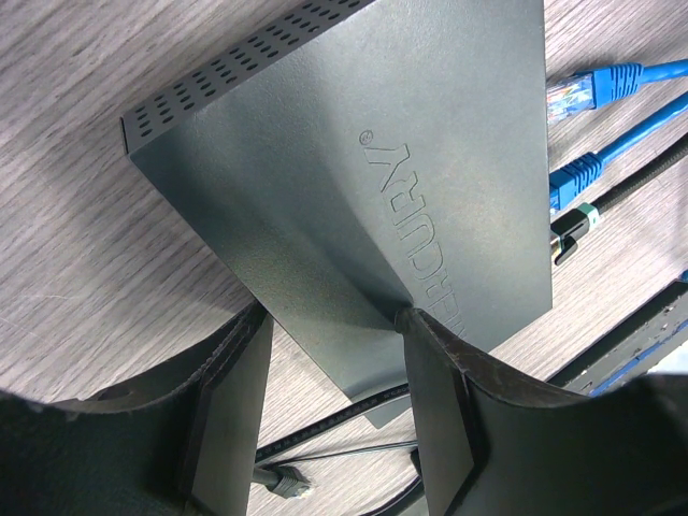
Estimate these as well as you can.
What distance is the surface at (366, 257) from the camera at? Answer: 4.9 inches
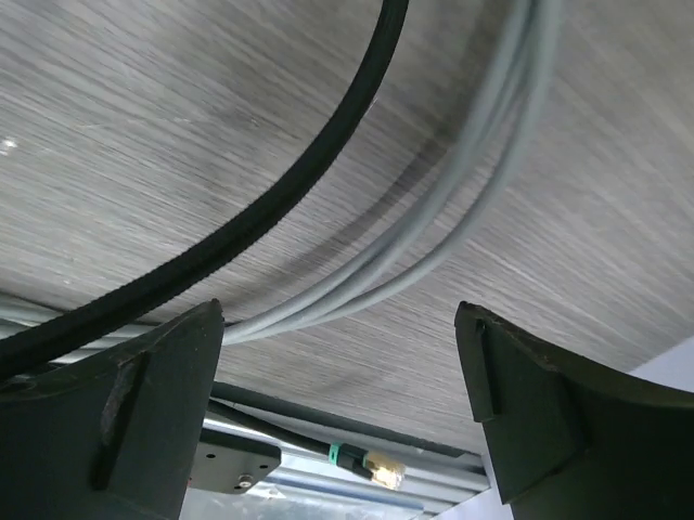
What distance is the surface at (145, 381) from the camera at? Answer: 3.6 inches
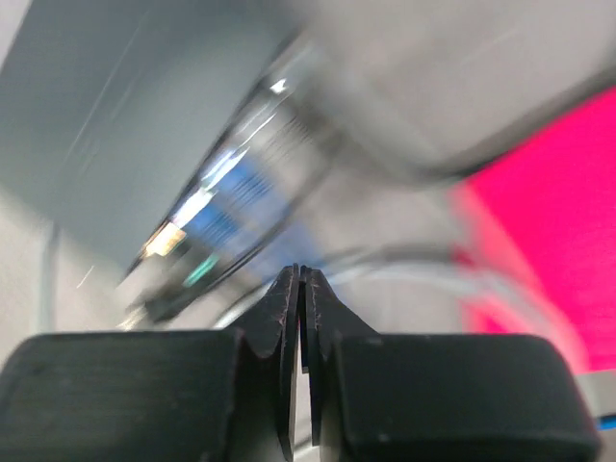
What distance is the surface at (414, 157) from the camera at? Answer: 8.1 inches
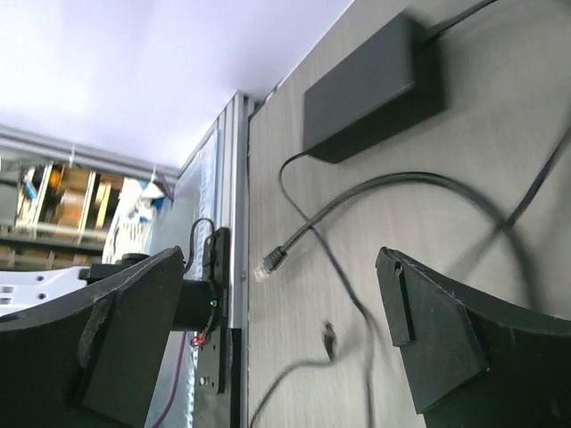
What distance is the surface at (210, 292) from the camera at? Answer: 16.1 inches
